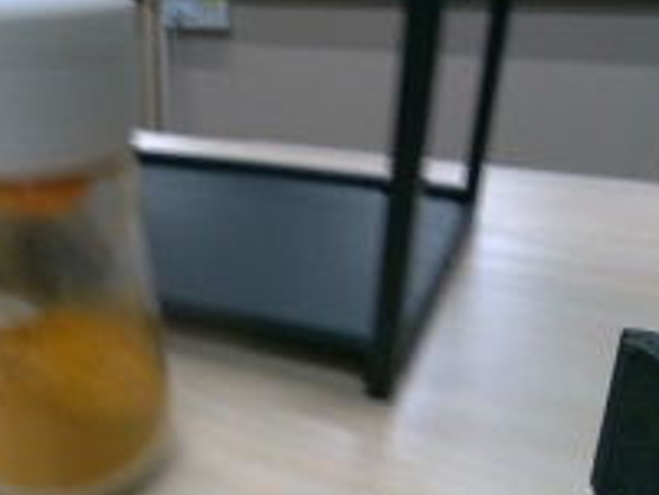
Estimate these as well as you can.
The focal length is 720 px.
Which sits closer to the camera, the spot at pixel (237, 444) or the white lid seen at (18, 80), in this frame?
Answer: white lid seen at (18, 80)
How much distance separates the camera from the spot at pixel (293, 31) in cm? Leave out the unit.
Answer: 162.9
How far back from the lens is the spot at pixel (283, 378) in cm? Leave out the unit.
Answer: 24.9
